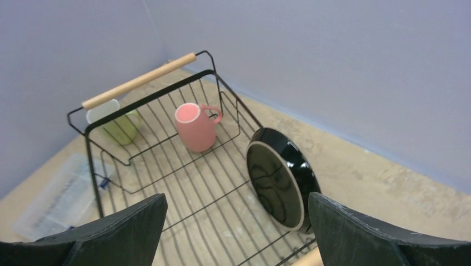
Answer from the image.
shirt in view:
no
pink mug (x, y):
x=195, y=126
